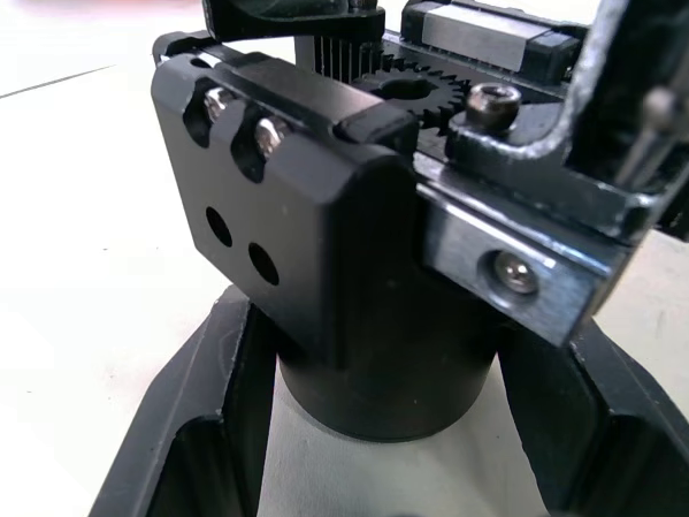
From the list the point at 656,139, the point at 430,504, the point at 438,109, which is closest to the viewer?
the point at 656,139

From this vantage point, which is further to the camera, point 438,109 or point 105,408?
point 105,408

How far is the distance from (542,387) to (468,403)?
2.6 centimetres

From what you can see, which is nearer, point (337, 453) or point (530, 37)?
point (530, 37)

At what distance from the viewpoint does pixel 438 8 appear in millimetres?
77

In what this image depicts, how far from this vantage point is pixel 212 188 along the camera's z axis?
6.3cm

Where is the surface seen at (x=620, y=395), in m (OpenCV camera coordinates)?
(0.038, 0.019, 0.060)

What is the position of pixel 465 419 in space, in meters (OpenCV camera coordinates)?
(0.026, 0.035, 0.097)

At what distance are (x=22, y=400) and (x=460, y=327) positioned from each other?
95 millimetres

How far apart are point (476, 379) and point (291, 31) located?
6.9 cm

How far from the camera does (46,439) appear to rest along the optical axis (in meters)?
0.09

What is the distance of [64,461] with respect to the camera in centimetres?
8.8

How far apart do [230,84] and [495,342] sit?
61 millimetres

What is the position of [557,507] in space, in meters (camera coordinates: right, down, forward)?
(0.033, 0.039, 0.070)

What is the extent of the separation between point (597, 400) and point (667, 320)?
0.07m

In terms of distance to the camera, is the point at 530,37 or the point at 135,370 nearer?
the point at 530,37

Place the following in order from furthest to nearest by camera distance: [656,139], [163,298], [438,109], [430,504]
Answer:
[163,298], [430,504], [438,109], [656,139]

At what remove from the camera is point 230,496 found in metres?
0.07

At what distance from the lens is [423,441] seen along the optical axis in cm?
9.4

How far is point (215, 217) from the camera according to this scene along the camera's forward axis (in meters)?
0.07

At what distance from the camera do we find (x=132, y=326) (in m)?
0.11

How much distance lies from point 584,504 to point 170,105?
0.08 metres

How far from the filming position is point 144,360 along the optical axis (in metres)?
0.10
